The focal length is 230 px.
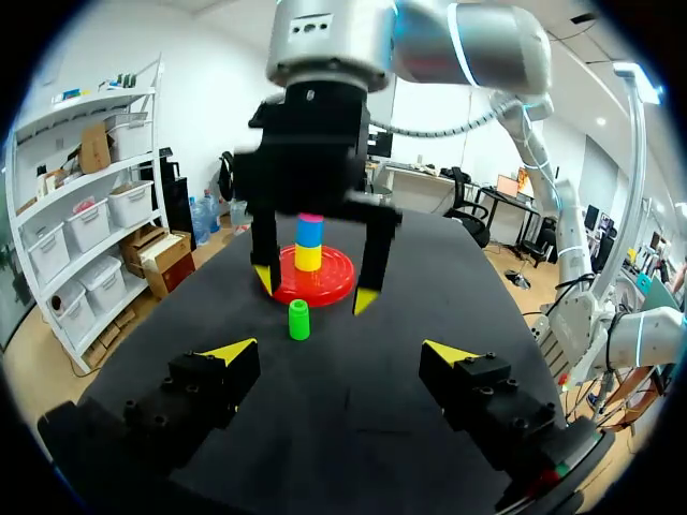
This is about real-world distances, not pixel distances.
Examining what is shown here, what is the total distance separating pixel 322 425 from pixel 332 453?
1.11 inches

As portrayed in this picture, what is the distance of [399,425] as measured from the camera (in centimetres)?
15.8

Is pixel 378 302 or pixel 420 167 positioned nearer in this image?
pixel 378 302

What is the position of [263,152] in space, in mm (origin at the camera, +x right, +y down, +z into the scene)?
(-54, -67, 120)

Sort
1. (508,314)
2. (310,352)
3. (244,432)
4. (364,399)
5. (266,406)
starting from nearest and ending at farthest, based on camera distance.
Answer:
(244,432) → (266,406) → (364,399) → (310,352) → (508,314)

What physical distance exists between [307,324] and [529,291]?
243.5 cm

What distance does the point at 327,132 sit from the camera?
11.9 cm

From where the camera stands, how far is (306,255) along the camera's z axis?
31.3cm

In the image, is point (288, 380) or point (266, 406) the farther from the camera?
point (288, 380)

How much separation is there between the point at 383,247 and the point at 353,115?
0.317 feet

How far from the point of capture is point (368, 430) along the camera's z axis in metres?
0.153

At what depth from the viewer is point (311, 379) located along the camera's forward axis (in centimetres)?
19.8

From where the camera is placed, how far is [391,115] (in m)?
2.419

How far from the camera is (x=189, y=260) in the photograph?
130.1 cm

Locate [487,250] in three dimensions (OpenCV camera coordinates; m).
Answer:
(1.781, -0.154, 2.564)

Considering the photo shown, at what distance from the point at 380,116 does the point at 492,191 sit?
1675 millimetres

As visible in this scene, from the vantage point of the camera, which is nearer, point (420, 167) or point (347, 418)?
point (347, 418)

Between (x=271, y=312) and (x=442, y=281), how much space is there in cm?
28.8

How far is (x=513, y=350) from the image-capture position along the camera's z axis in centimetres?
23.7

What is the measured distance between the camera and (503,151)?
7.605 feet

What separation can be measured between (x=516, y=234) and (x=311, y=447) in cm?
358.3

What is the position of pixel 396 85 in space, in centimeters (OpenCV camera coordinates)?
(58.7, -229.2, 222.2)

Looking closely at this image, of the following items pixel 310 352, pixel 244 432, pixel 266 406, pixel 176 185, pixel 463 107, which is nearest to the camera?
pixel 244 432
